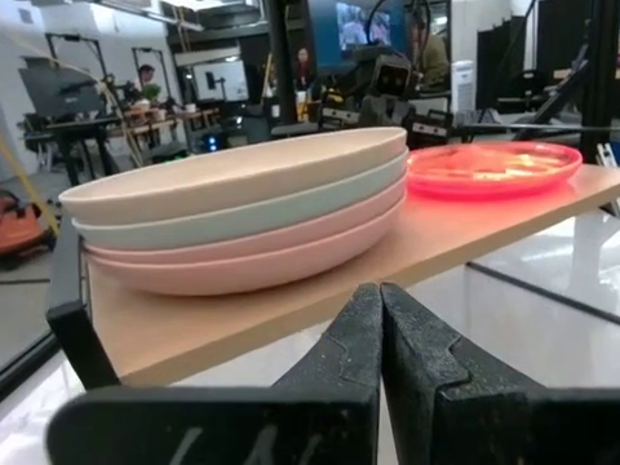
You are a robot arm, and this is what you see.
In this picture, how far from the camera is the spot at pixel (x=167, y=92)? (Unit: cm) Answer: about 455.9 cm
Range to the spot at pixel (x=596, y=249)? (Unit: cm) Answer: about 51.9 cm
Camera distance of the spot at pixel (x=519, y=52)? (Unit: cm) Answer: about 358.2 cm
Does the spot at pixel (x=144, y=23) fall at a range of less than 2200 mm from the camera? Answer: no
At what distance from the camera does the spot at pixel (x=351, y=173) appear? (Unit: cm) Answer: about 18.7 cm
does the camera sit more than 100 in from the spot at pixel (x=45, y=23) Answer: yes
